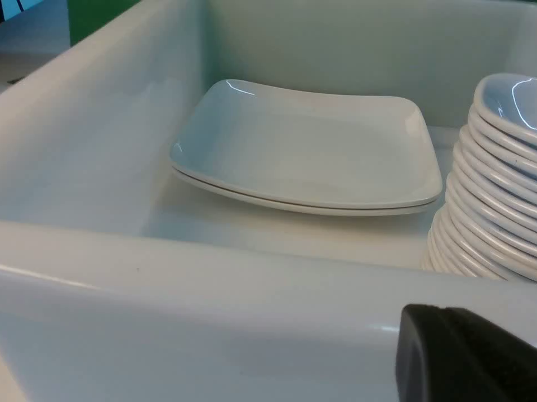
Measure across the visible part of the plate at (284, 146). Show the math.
Real size ≈ 22.9 cm
Opposite edges: (180, 133), (436, 160)
Apparent size = √((436 - 180)² + (160 - 133)²) = 257 px
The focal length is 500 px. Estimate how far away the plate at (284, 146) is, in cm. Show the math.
Distance = focal length × real size / apparent size = 500 × 22.9 / 257 = 44.6 cm
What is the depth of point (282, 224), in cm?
39.7
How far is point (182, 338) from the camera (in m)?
0.14
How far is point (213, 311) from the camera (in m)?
0.14
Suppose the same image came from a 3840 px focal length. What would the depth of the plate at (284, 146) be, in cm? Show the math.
Distance = focal length × real size / apparent size = 3840 × 22.9 / 257 = 342.2 cm
